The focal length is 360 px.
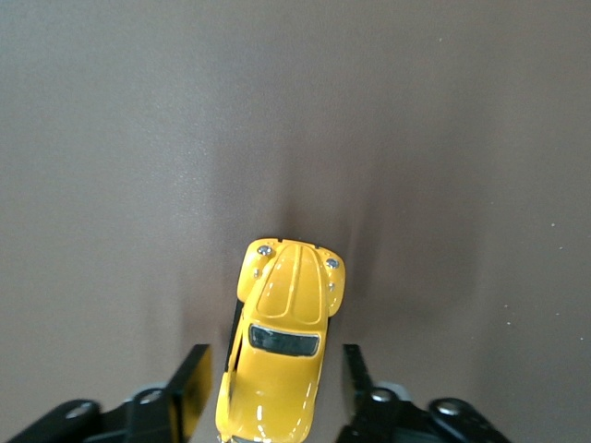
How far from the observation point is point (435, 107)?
0.170 m

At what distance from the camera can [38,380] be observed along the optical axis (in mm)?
177

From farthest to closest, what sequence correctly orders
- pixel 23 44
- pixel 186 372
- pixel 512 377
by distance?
pixel 512 377, pixel 23 44, pixel 186 372

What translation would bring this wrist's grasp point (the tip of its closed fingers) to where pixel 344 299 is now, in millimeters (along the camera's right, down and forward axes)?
(34, -25, 16)

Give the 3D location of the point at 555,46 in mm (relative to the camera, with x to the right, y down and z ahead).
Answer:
(122, -85, 169)

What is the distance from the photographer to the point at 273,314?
0.149 m

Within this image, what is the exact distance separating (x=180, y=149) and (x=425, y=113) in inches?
4.59

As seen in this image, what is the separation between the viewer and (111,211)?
16.8 centimetres

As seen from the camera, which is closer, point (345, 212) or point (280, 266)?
point (280, 266)

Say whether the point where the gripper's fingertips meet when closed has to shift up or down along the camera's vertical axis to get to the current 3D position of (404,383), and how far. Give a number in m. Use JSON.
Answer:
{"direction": "down", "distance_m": 0.021}

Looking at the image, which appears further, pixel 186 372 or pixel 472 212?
pixel 472 212

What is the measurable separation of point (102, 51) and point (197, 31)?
1.70 inches

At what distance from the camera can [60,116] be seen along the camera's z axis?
0.529ft

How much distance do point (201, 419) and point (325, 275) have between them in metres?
0.103

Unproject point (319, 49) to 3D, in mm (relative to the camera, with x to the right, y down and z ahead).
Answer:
(10, -81, 163)

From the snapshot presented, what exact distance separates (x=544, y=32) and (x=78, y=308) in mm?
260

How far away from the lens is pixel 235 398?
149mm

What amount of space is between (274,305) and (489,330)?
0.388 feet

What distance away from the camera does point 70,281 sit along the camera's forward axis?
17.1cm

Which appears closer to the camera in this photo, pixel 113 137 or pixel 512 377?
pixel 113 137

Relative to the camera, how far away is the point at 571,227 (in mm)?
181

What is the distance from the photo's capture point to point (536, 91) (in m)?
0.171

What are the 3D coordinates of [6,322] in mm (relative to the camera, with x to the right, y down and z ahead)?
(-141, 47, 172)

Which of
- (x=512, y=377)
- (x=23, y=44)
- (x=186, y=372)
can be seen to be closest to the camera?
(x=186, y=372)

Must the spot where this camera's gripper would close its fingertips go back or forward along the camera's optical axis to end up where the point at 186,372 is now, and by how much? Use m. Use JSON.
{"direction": "back", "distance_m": 0.031}

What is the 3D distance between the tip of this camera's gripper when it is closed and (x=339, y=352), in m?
0.037

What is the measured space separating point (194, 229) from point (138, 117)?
0.057m
